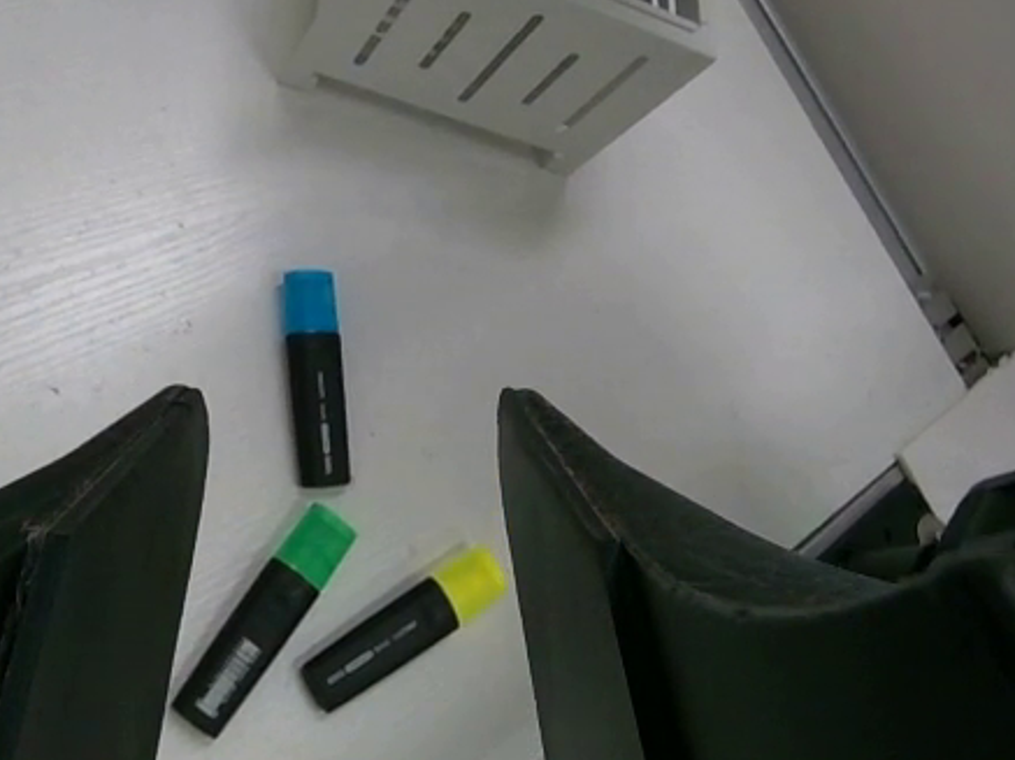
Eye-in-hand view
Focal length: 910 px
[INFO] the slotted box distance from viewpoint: 421 millimetres.
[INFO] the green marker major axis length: 102 millimetres.
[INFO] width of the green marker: 25 millimetres.
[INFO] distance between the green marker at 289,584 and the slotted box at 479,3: 275 millimetres.
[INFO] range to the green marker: 388 millimetres.
